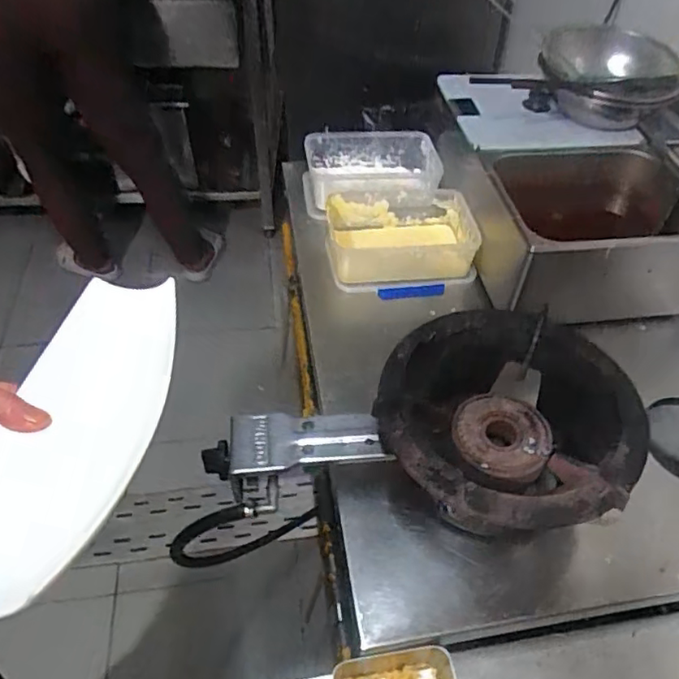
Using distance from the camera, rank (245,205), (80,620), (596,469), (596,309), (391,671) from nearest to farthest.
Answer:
(596,469) < (391,671) < (596,309) < (80,620) < (245,205)

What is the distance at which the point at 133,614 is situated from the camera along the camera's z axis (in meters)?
1.350

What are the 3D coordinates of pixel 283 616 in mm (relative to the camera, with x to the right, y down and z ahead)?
(-123, 618, 1294)

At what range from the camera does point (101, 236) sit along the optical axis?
2070 mm

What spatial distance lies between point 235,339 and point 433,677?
1309 mm

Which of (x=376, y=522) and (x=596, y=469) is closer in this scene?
(x=596, y=469)

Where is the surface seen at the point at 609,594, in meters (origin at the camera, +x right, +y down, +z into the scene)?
(0.324, 0.306, 0.671)

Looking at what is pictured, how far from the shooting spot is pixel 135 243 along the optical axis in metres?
2.066

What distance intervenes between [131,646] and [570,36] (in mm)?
1493

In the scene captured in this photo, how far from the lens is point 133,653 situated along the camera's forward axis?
1283 millimetres

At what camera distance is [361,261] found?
40.50 inches

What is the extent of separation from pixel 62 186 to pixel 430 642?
6.088 ft

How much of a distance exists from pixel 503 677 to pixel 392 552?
20.5cm

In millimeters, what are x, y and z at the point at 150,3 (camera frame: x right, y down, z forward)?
(-492, -880, 1698)

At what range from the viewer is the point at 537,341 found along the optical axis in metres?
0.761

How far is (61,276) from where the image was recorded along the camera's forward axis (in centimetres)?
216.1

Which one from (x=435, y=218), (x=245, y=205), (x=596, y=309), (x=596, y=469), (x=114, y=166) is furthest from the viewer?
(x=245, y=205)

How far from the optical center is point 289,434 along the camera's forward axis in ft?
2.370

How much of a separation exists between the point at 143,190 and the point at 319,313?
1157 mm

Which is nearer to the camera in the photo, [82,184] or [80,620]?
[80,620]

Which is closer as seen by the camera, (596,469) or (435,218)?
(596,469)

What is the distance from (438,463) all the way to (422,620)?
18.9 cm

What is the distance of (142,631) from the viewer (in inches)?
52.10
